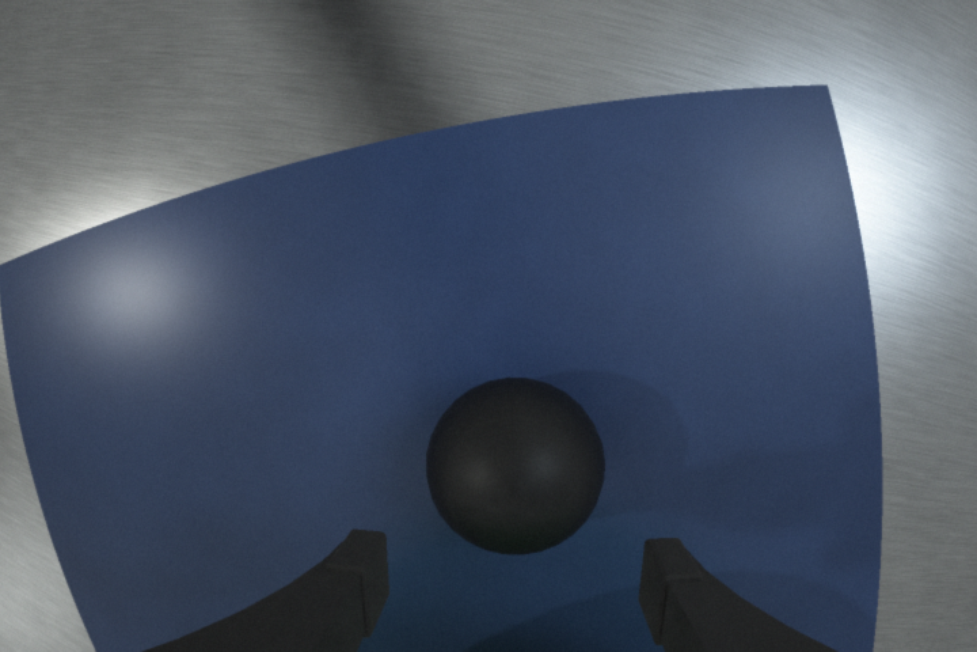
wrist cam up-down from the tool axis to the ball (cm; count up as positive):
1.5
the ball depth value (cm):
10.4
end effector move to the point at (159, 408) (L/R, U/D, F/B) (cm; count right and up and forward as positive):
(-10.6, 1.5, 5.3)
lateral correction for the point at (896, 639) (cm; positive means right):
13.5
